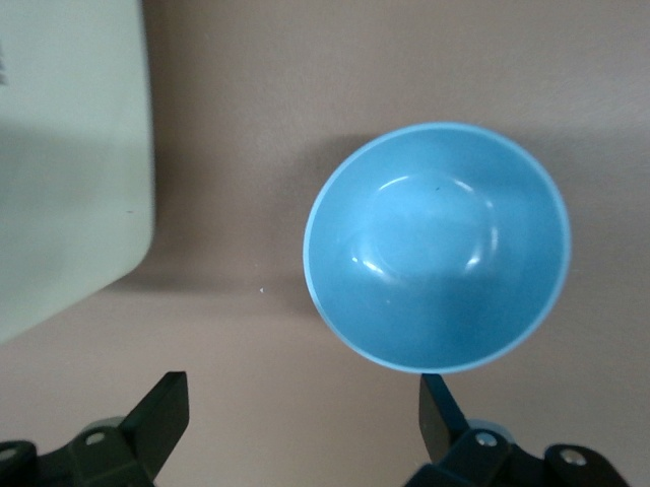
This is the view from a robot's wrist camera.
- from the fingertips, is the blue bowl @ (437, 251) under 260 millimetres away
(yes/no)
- Yes.
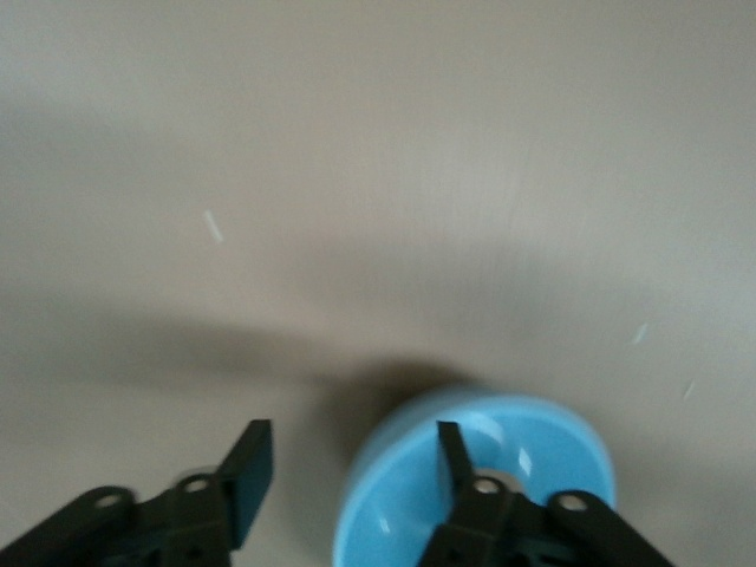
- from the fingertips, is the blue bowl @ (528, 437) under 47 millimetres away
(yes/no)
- No.
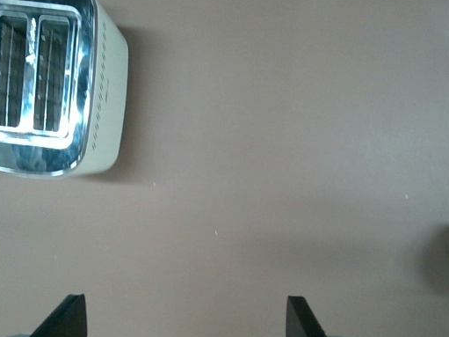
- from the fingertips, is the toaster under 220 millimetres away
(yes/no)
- No.
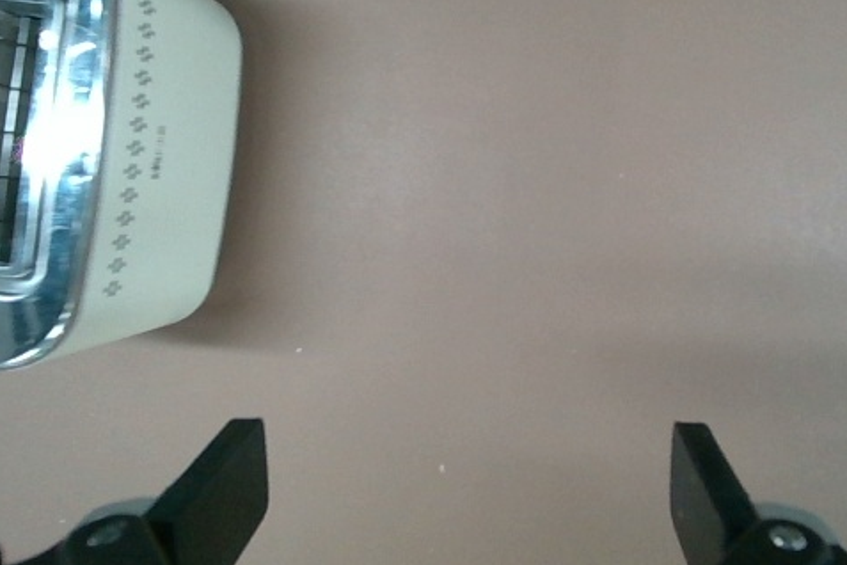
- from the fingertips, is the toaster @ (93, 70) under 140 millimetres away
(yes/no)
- No.
